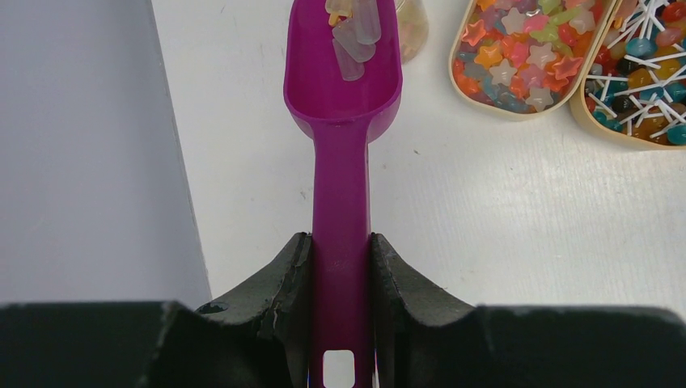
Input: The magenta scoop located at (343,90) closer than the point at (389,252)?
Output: nope
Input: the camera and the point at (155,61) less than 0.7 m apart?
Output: yep
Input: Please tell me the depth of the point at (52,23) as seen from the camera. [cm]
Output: It's 38.7 cm away.
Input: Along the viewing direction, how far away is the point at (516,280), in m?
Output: It's about 0.333 m away.
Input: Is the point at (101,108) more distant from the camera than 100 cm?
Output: nope
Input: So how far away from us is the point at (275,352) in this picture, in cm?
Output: Looks like 6.2 cm.
